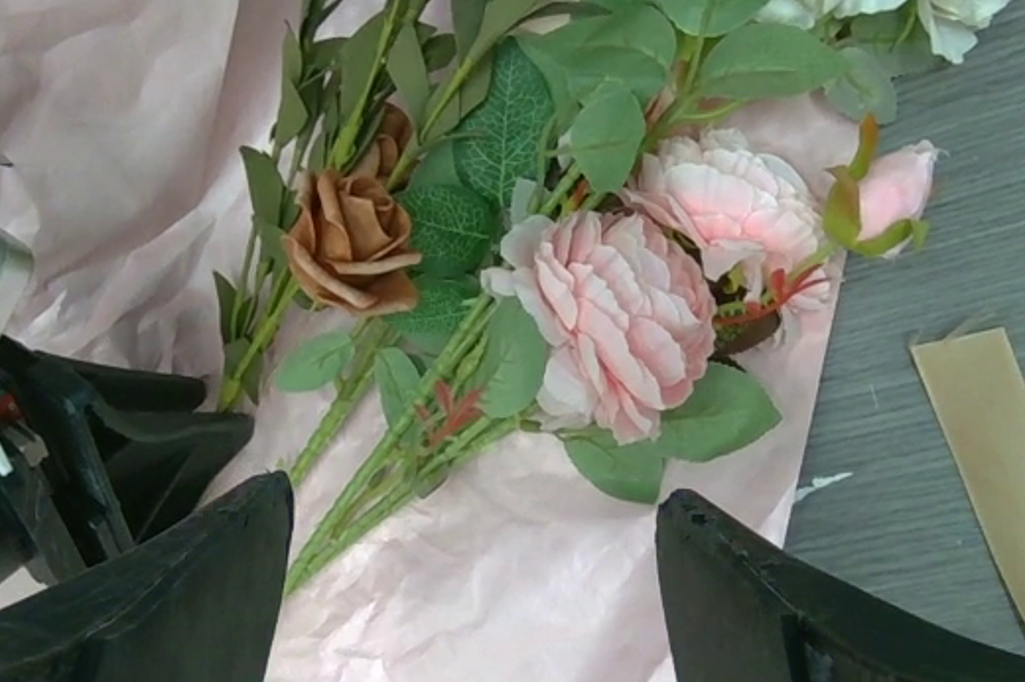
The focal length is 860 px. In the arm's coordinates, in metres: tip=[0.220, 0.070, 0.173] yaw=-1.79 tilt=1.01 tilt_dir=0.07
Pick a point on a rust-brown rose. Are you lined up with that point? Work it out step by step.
Rust-brown rose: at (349, 253)
Going straight down, the gripper lands at: (666, 487)
Offset right in the picture ≈ -0.088 m
Offset up in the picture ≈ 0.076 m
Picture right, in the arm's axes = (cos(yaw), sin(yaw)) = (cos(-1.79), sin(-1.79)) = (-0.217, -0.976)
Picture up, in the arm's axes = (-sin(yaw), cos(yaw)) = (0.976, -0.217)
Move = offset right × picture right + offset up × picture up = -0.088 × (-0.217, -0.976) + 0.076 × (0.976, -0.217) = (0.093, 0.069) m
Goal = tip + move = (0.220, 0.070) + (0.093, 0.069) = (0.313, 0.139) m
Length of the move = √(0.093² + 0.069²) = 0.116 m
Lined up (within 0.02 m)? 0.116 ≥ 0.02, so no
